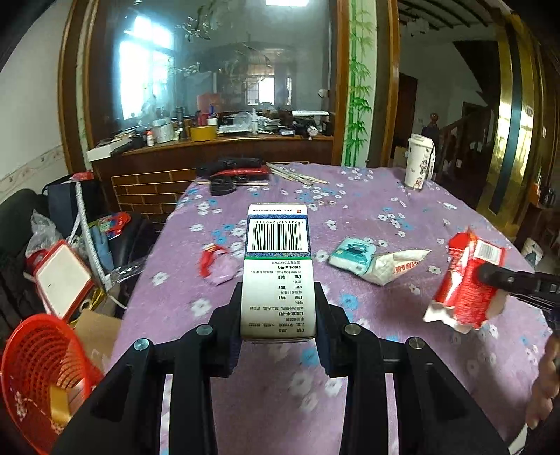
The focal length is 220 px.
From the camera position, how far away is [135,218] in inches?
32.77

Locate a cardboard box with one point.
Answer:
(98, 333)

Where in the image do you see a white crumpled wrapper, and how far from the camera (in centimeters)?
(394, 264), 25.8 centimeters

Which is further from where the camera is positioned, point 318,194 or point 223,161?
point 223,161

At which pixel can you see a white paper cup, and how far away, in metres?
(418,162), 0.563 metres

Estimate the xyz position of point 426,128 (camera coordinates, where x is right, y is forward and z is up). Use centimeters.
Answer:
(209.6, 224.6, 147.4)

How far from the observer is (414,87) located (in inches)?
129.65

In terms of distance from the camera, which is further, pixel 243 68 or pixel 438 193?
pixel 243 68

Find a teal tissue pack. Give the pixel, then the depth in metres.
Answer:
[352, 253], 0.293 metres

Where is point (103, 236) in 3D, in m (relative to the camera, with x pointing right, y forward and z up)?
(-0.752, 0.699, -0.014)

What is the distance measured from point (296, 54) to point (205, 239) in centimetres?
93.0

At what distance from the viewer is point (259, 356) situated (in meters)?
0.196

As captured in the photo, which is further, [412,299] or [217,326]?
[412,299]

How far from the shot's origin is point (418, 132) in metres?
3.777

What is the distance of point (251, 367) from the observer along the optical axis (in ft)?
0.606

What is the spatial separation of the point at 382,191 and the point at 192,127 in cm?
77.6

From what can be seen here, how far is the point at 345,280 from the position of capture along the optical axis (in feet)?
0.951

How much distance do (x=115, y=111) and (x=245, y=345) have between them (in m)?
1.331

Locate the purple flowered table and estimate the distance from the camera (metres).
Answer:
(266, 403), 0.153 metres

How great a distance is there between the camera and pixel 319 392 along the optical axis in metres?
0.162

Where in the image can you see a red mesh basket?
(39, 378)

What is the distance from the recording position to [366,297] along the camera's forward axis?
263mm

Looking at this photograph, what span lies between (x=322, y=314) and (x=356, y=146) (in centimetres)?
110.7
